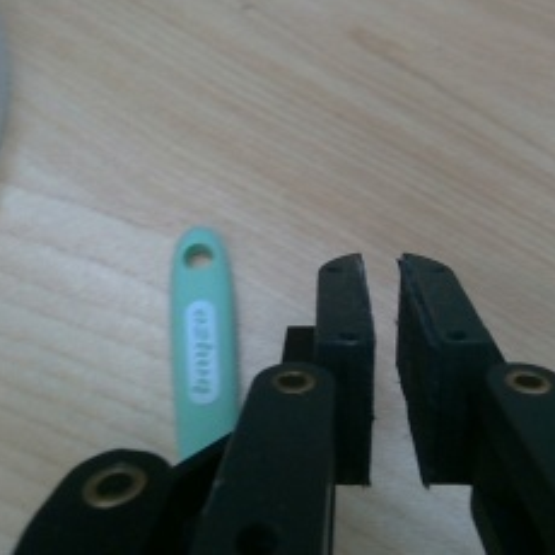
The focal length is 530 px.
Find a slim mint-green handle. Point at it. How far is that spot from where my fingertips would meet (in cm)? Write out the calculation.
Where the fingertips would meet: pixel (378, 295), depth: about 11.2 cm
Slim mint-green handle: pixel (201, 339), depth: about 12.7 cm
Forward = object depth - fingertip depth = 12.7 - 11.2 = 1.5 cm
Right of the fingertips: about -4.2 cm
Down from the fingertips: about 1.1 cm
Total distance = sqrt(forward^2 + right^2 + down^2) = sqrt(1.5^2 + (-4.2)^2 + 1.1^2) = 4.6 cm
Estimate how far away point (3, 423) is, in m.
0.12
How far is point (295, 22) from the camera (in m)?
0.17
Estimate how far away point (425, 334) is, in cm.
7.9
